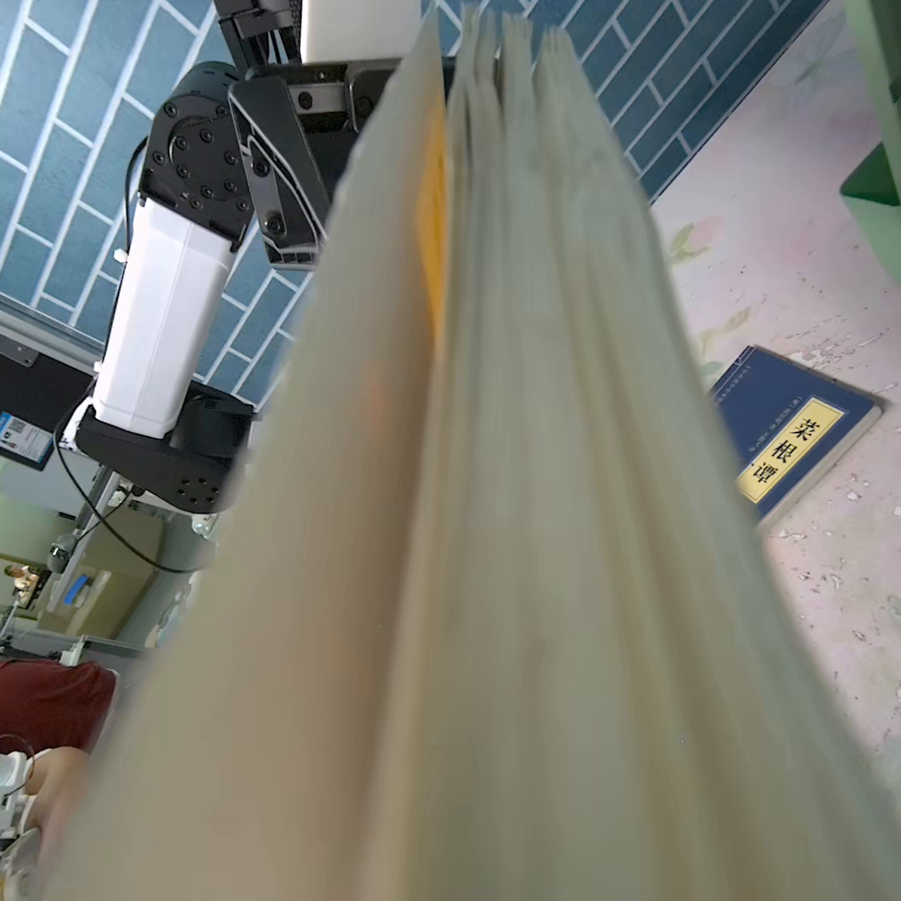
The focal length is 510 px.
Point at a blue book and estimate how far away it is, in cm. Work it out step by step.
Position in the image: (797, 417)
Opposite edges: (723, 372), (827, 471)
Span in pixels = sqrt((827 - 723)^2 + (471 - 372)^2) = 144 px
Real span ≈ 13.0 cm
Depth = focal length * real span / span in pixels = 510 * 13.0 / 144 = 46.0 cm
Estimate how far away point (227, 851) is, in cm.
6.9
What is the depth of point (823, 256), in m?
0.474
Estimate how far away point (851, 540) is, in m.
0.378
